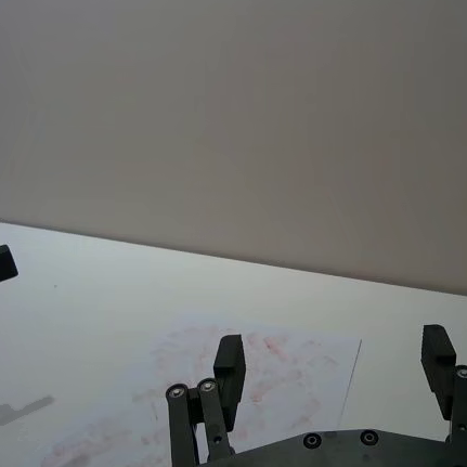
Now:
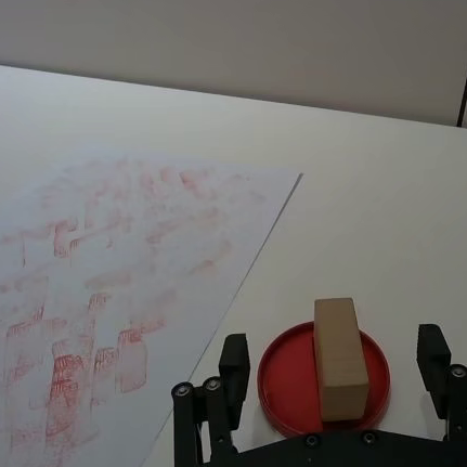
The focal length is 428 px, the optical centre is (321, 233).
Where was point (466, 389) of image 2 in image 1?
on the gripper
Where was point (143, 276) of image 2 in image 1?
[255, 431]
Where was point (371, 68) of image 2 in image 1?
[404, 253]
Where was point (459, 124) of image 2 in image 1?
out of view
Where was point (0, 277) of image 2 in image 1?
[141, 431]
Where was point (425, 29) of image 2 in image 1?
[446, 228]
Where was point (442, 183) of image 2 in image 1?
out of view
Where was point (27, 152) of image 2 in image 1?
[135, 318]
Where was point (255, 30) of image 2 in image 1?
[314, 223]
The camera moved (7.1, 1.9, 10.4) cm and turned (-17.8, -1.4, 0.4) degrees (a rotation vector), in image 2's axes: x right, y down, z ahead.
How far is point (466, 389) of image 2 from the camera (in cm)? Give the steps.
Same point in image 1: it moves with the camera, so can't triangulate
Depth ≈ 14.6 cm
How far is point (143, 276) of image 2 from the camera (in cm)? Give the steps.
Same point in image 1: (255, 431)
Lens distortion: small
With the camera's turn undone = (255, 431) rotated by (17.8, 1.4, -0.4) degrees = (272, 286)
Shift in x = 272 − 143 = 129 px
Pixels from centre = 272 − 321 = -49 px
Depth = (focal length × move right − pixels from centre × move ahead) / shift = (428 × 7.1 − (-49) × 10.4) / 129 = (3038.8 − (-509.6)) / 129 = 3548.4 / 129 = 27.5 cm
